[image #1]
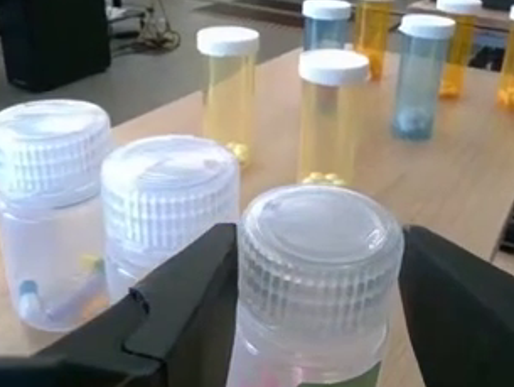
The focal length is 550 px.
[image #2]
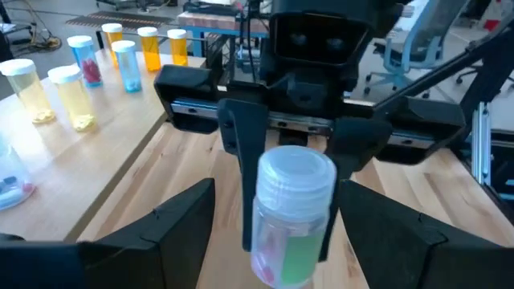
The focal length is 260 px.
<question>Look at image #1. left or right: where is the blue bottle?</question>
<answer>Right</answer>
